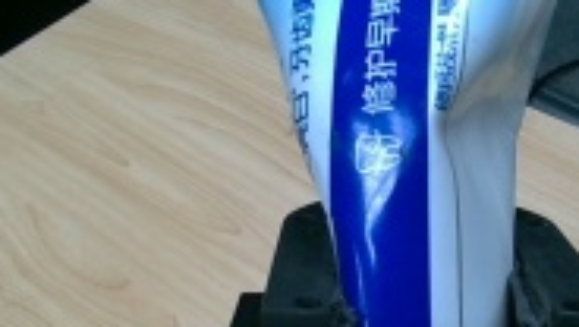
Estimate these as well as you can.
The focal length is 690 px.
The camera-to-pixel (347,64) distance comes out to 82mm.
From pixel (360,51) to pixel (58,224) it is 359mm.
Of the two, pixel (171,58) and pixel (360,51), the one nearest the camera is pixel (360,51).
